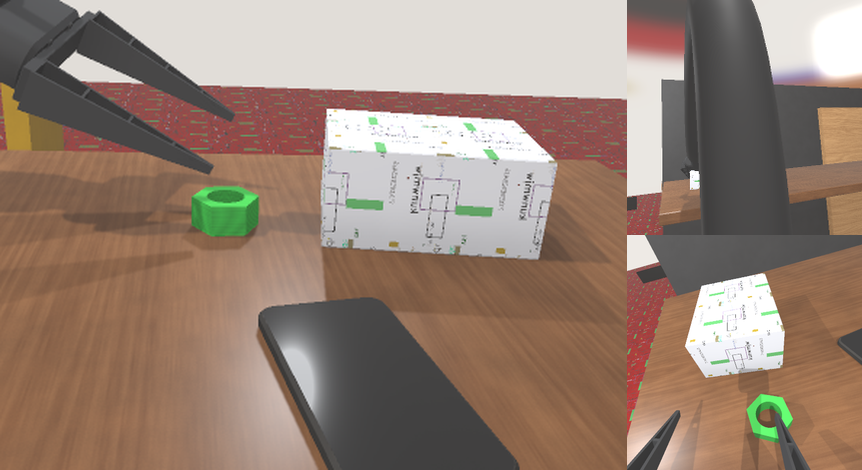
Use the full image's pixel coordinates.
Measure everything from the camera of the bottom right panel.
Input: Which direction along each gripper axis, and how far, to get the fingertips on the box @ (736, 327)?
Output: The fingertips need to go 0.006 meters to the right, 0.056 meters up and 0.068 meters forward.
Input: Q: lateral offset of the nut @ (764, 405) from the end effector's fingertips.
Output: 0.036 meters to the right.
Input: How far ahead, along the approach direction, is the nut @ (764, 405) from the gripper fingers?
Output: The nut @ (764, 405) is 0.031 meters ahead.
